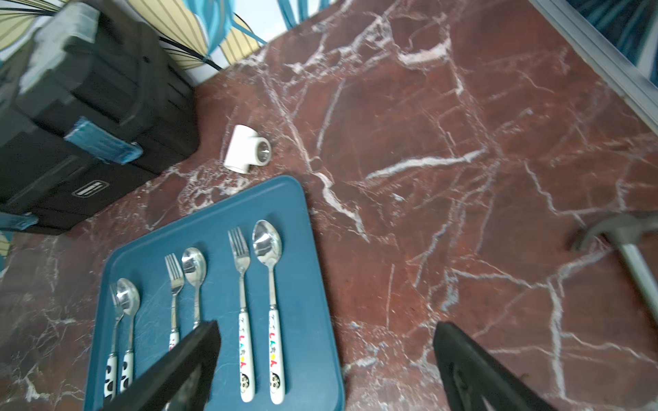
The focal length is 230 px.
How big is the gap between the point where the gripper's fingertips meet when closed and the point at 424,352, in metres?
0.175

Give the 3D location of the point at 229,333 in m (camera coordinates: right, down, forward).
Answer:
(-0.117, 0.151, 0.286)

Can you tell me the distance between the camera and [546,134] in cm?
23.6

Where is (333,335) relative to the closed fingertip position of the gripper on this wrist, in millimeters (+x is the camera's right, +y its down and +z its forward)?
(9, 77, 142)

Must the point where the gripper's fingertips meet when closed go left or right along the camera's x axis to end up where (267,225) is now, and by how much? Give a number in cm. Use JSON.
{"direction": "left", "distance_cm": 7.1}

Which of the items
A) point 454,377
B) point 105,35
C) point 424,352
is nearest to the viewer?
point 454,377

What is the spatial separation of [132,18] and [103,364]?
52.3 centimetres

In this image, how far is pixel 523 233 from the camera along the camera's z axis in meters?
0.219

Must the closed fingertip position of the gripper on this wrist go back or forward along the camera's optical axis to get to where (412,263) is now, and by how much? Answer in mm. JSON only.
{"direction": "forward", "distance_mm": 149}

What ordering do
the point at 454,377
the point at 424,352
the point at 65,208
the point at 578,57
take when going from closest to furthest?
the point at 454,377 < the point at 424,352 < the point at 578,57 < the point at 65,208

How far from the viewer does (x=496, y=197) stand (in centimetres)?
23.5

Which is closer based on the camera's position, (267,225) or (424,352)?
(424,352)

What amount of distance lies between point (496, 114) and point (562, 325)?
199 millimetres

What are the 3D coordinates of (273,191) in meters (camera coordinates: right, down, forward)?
(-0.072, -0.015, 0.328)

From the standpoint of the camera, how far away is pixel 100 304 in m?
0.373

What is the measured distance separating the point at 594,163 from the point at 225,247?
1.375 feet

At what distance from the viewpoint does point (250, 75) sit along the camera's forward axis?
428mm

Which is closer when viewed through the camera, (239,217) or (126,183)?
(239,217)

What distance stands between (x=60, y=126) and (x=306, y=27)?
1.265 feet

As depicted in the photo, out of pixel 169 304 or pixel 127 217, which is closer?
pixel 169 304

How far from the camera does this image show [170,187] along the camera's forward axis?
41.5 cm

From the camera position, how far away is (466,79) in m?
0.282

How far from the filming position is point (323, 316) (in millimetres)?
255

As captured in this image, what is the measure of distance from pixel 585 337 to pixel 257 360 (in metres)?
0.305

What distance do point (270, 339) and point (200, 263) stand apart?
0.467 feet

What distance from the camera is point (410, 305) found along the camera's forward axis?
9.20 inches

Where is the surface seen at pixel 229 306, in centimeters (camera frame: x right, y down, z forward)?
(-12.1, 12.4, 29.6)
